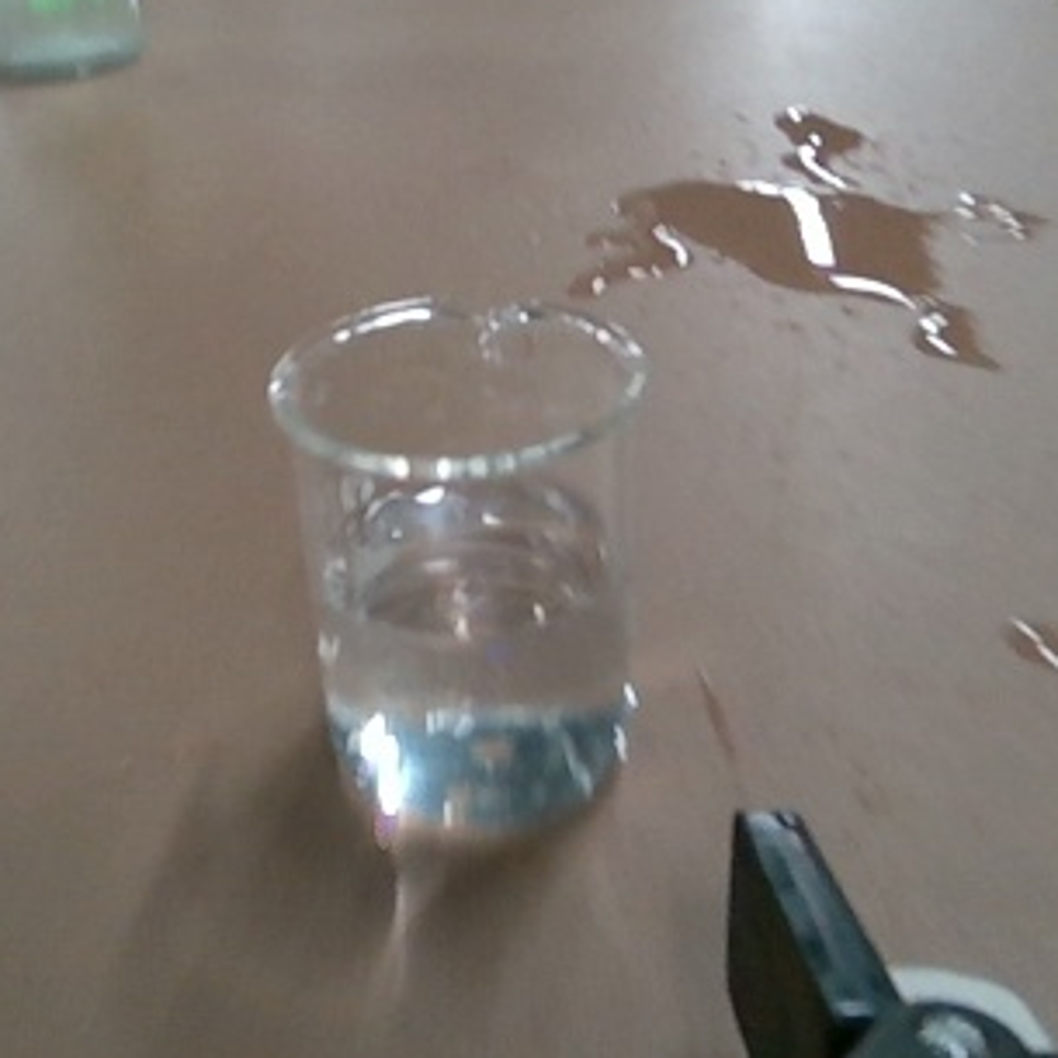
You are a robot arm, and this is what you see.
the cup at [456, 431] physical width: 5 cm
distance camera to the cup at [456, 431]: 23 cm
